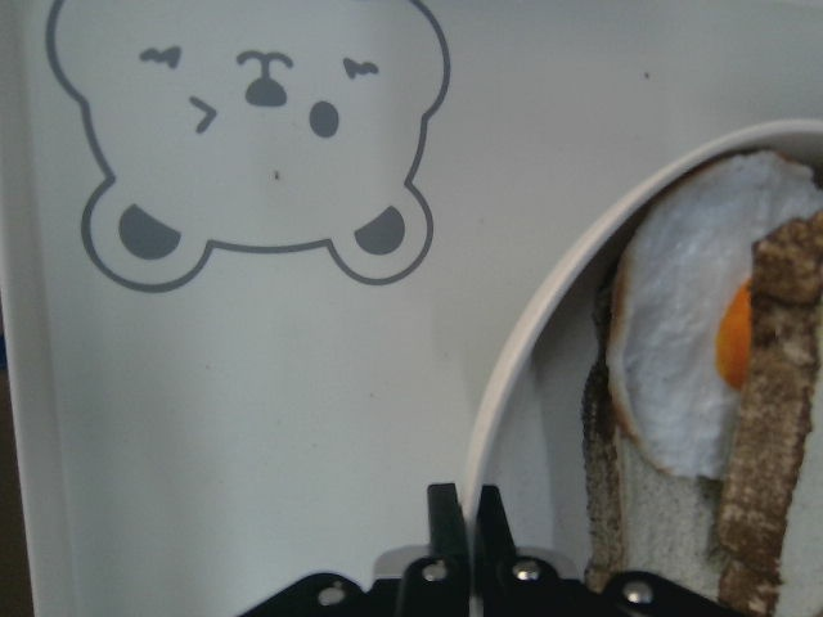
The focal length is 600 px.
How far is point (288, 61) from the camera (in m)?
0.181
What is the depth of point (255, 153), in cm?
18.2
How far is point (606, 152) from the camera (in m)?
0.213
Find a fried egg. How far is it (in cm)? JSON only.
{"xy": [682, 330], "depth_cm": 15.9}
